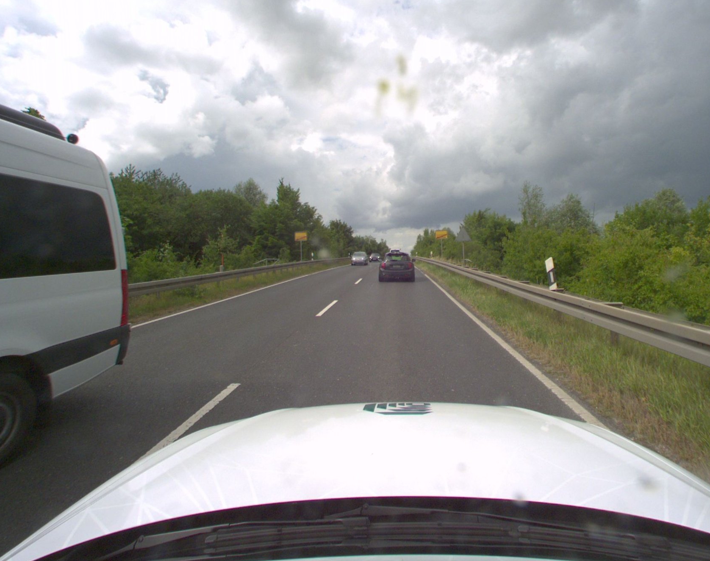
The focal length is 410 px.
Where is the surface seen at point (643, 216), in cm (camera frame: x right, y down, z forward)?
(1405, -305, 1861)

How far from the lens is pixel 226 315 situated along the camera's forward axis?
10.5 meters

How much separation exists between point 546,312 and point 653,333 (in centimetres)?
378

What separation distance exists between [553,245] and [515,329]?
6.60 metres

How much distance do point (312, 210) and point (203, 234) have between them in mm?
11185

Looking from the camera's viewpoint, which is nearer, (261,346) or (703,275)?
(261,346)

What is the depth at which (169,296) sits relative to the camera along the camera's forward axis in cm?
535

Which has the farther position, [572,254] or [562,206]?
[562,206]

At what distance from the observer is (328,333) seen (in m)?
7.78

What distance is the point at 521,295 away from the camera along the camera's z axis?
8.44m

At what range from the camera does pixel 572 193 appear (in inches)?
1163

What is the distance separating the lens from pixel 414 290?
50.0ft

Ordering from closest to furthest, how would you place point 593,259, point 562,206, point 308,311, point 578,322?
point 578,322 → point 593,259 → point 308,311 → point 562,206

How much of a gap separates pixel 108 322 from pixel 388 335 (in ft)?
14.4

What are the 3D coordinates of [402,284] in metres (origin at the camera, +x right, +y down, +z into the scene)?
(2.22, 0.18, 18.62)

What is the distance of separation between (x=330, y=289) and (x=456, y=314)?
778 cm

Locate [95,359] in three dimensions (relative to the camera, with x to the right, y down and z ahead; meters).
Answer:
(-2.38, 0.71, 4.13)

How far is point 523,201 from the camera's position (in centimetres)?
3383

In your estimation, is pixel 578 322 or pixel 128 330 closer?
pixel 128 330

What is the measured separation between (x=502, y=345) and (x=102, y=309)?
521cm

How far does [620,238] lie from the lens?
28.9 feet

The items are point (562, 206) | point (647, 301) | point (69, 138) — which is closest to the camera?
point (69, 138)

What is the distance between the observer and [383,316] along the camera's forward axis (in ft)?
30.9
